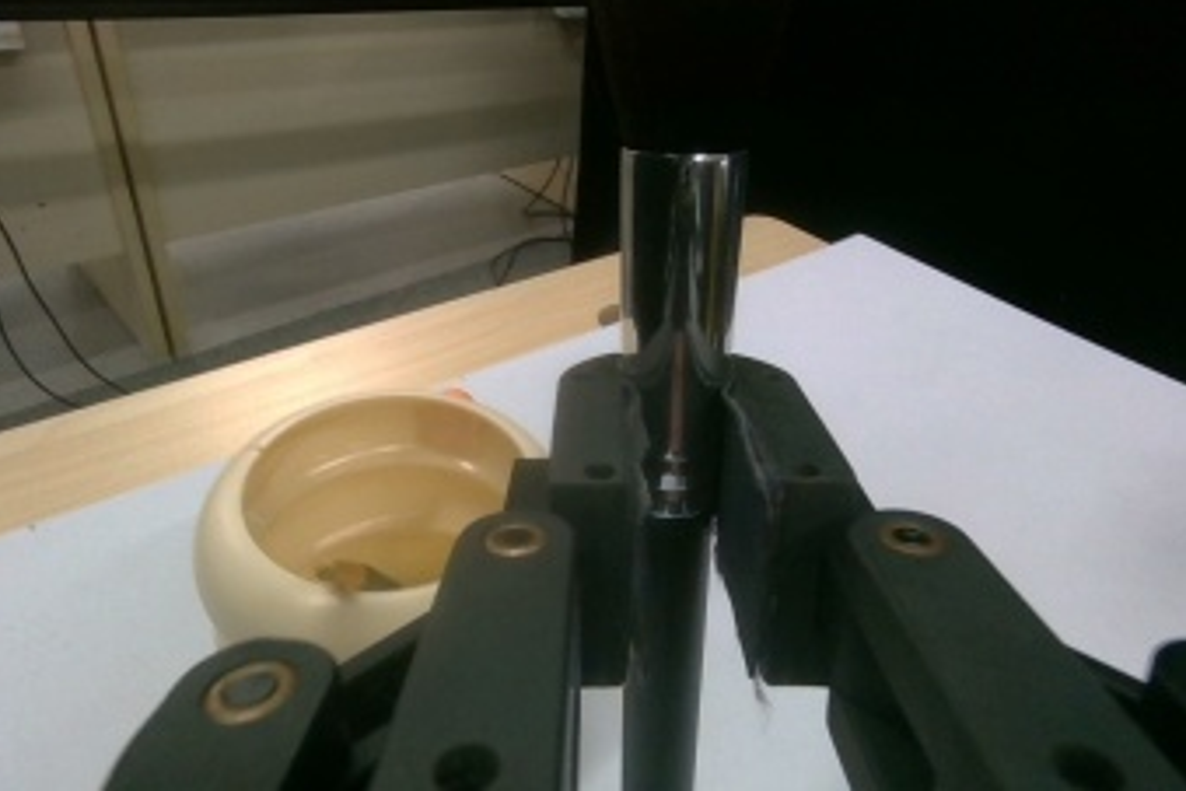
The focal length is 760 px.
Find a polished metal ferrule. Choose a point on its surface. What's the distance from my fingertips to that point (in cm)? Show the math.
Where the fingertips would meet: at (662, 420), depth: about 11.4 cm
Polished metal ferrule: at (676, 187), depth: about 8.3 cm
Ahead = object depth - fingertip depth = 8.3 - 11.4 = -3.1 cm
Right of the fingertips: about -0.1 cm
Down from the fingertips: about -2.7 cm
Straight-line distance = sqrt(ahead^2 + right^2 + down^2) = sqrt((-3.1)^2 + (-0.1)^2 + (-2.7)^2) = 4.1 cm
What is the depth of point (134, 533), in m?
0.303
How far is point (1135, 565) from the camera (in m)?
0.360
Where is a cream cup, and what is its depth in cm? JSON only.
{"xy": [348, 498], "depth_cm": 25.1}
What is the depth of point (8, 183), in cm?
111.6
